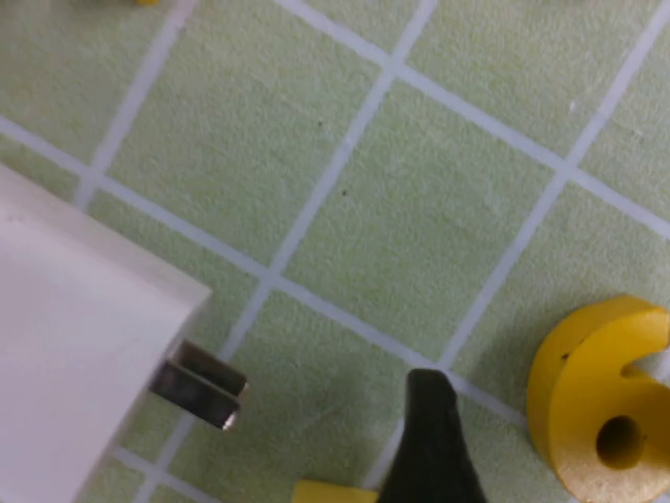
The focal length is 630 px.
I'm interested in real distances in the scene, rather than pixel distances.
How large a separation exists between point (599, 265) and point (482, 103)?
0.126 feet

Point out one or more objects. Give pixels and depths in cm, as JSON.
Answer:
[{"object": "white block", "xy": [73, 356], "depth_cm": 9.6}]

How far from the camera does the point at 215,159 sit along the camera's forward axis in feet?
0.39

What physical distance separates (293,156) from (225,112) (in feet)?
0.05

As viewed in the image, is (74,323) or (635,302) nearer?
(74,323)

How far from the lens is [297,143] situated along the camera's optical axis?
11.9 centimetres

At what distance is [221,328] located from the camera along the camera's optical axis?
0.405 ft

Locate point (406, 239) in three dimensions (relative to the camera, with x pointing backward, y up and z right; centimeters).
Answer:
(-12.2, 0.4, 1.3)

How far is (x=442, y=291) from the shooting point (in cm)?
12.3

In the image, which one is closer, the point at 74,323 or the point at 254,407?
the point at 74,323

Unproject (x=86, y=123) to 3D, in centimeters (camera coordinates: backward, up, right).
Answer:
(-11.9, 2.5, -4.6)

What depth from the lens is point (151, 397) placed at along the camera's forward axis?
125 mm

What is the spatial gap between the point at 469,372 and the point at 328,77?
0.06 metres

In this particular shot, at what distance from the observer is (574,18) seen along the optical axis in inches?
4.61

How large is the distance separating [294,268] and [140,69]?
0.152 feet

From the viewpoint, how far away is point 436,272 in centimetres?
12.3

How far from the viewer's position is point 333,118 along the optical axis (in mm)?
119
